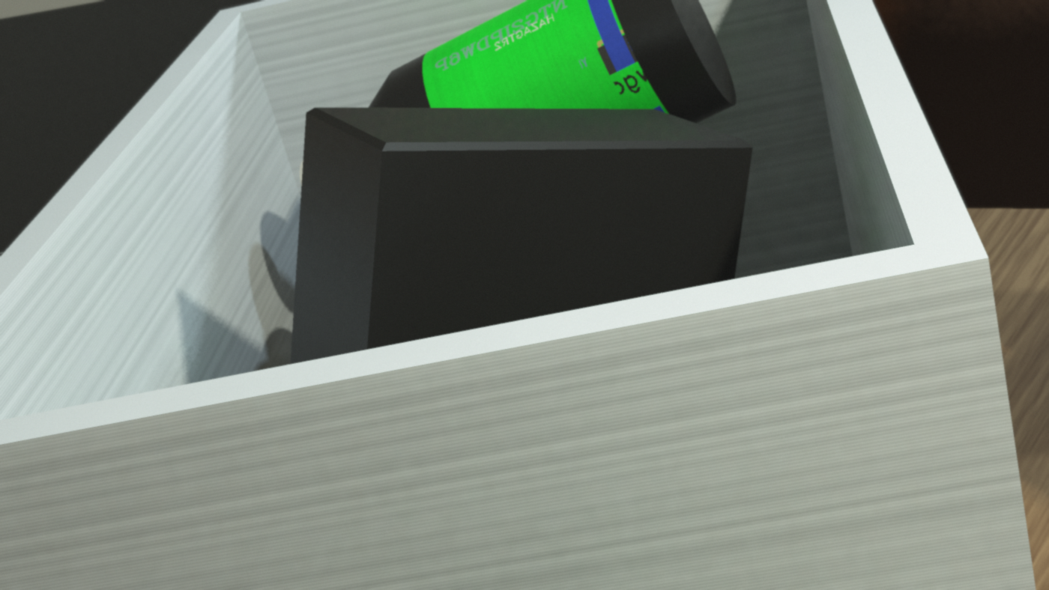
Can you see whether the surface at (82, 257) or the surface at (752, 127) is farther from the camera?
the surface at (752, 127)
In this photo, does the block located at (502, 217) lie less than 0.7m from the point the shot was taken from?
yep
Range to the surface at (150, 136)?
approximately 0.442m
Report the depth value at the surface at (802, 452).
approximately 0.263m
